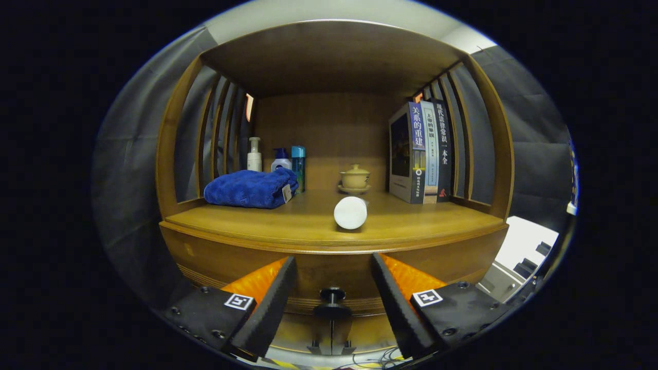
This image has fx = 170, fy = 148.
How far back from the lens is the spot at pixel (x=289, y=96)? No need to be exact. 634 mm
